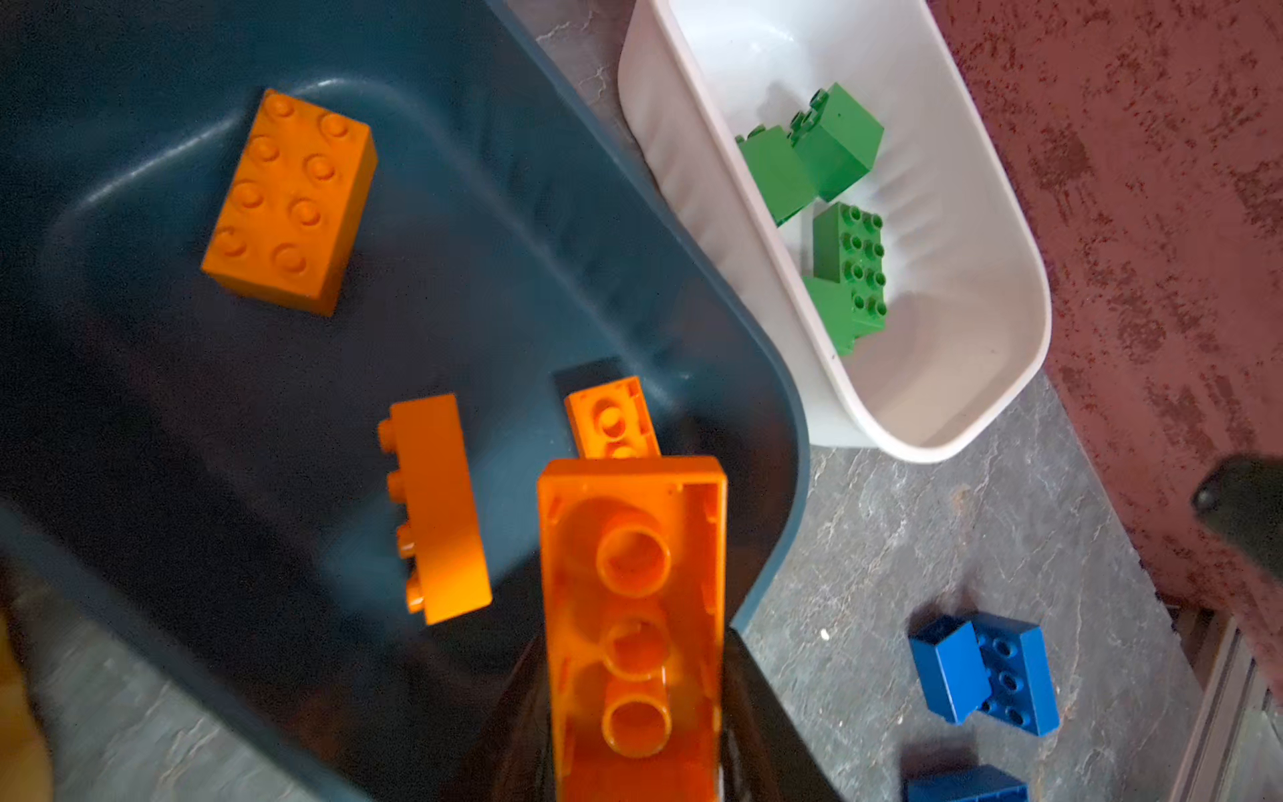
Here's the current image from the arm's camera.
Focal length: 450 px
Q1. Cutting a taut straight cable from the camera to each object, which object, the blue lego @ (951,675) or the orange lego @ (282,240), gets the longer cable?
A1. the blue lego

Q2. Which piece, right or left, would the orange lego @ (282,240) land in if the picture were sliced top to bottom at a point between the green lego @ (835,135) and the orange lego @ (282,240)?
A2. left

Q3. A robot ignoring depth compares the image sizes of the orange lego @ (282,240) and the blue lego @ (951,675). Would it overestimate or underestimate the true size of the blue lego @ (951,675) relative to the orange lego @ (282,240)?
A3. underestimate

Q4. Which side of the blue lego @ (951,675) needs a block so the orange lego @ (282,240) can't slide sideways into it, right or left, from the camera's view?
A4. left

